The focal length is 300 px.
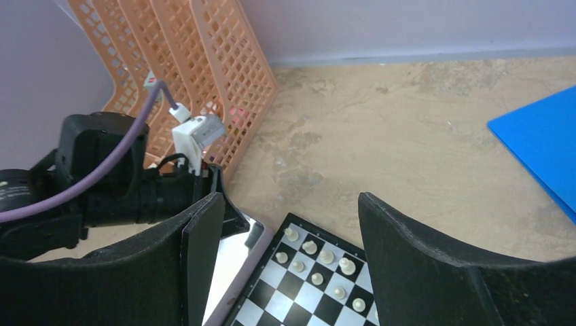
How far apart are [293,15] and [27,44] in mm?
584

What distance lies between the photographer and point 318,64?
2.109 ft

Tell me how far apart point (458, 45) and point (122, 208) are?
2.007 ft

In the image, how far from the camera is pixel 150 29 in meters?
0.520

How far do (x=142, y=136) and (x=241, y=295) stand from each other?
0.908 feet

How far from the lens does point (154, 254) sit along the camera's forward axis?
75mm

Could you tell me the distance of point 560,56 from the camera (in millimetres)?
492

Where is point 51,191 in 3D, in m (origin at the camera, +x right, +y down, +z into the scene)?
(-0.232, 0.023, 0.279)

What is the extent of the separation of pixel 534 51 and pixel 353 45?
1.039 feet

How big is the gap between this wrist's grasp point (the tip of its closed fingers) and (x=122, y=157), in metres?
0.215

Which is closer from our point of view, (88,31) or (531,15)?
(531,15)

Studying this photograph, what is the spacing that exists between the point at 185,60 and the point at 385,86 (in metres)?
0.367

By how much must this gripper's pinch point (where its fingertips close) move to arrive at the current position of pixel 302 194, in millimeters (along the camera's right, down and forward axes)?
(17, 30, 355)

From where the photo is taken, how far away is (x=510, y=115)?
18.26 inches

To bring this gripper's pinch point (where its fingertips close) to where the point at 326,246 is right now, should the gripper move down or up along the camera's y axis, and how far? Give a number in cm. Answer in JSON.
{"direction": "down", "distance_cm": 10.2}

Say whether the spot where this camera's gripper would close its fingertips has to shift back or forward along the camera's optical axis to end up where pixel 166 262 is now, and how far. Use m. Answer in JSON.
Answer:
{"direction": "back", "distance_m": 0.068}

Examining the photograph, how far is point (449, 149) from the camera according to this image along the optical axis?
0.471 m

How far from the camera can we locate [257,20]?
60.3cm

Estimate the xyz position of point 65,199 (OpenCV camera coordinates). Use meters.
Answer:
(-0.198, 0.027, 0.253)

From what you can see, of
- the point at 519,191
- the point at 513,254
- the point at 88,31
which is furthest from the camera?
the point at 88,31

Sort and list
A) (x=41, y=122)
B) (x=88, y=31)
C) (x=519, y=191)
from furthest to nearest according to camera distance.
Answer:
(x=41, y=122) > (x=88, y=31) > (x=519, y=191)

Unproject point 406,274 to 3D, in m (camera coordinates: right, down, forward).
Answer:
(0.034, 0.032, 0.087)

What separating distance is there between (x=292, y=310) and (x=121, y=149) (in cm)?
30.0

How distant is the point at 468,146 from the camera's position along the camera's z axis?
46.4 cm

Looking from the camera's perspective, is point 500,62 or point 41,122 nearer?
point 500,62

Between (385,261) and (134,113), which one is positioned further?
(134,113)

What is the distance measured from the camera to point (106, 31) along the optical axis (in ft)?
1.748
